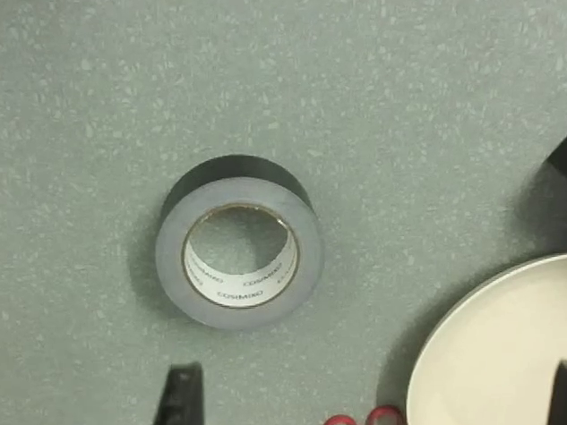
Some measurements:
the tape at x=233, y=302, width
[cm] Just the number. 11.5
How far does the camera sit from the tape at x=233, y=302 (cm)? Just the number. 48.7
